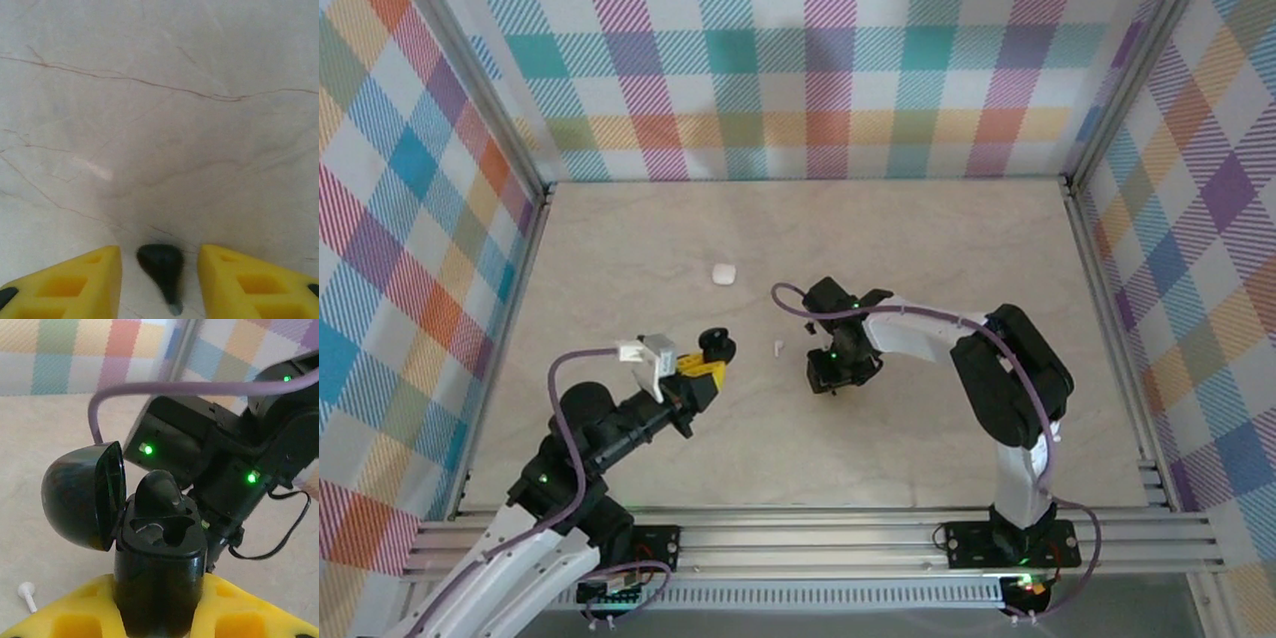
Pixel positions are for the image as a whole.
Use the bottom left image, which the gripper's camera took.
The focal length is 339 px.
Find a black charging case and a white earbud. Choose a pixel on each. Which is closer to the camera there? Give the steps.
Black charging case: pixel (156, 561), depth: about 6.6 cm
White earbud: pixel (27, 595), depth: about 32.6 cm
Comparison: 6.6 < 32.6
Closer: black charging case
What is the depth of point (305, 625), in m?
0.064
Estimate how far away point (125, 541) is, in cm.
7.0
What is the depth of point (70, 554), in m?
0.395
